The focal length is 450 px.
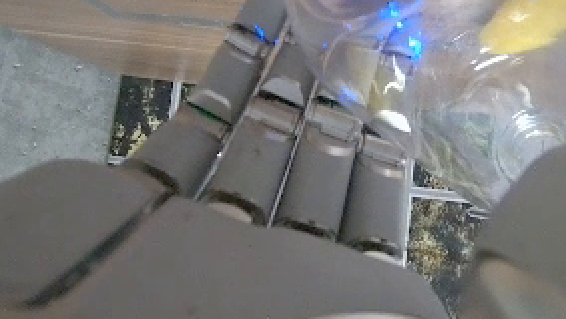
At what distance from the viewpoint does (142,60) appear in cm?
67.2

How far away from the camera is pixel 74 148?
75.9 cm

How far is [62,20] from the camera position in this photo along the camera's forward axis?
556 millimetres

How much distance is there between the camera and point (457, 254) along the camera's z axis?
552mm

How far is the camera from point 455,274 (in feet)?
1.803

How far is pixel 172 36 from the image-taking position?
0.517 m

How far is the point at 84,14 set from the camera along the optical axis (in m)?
0.512
